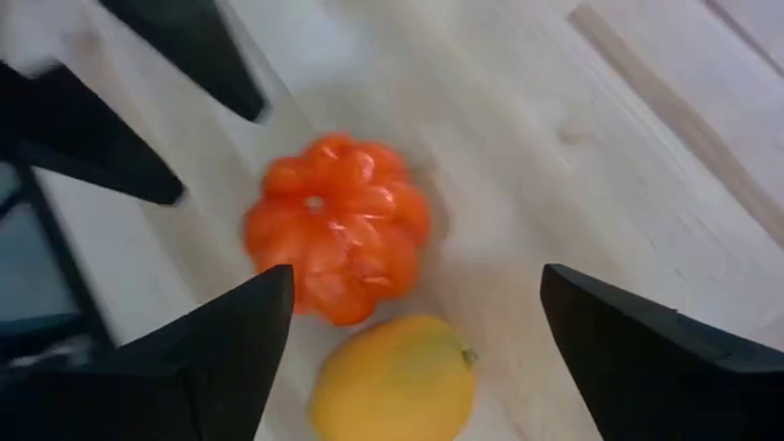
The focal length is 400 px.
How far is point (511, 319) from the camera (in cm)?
18.6
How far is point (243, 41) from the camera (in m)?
0.24
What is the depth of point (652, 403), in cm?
6.9
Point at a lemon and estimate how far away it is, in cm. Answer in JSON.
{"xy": [392, 380], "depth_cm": 14.8}
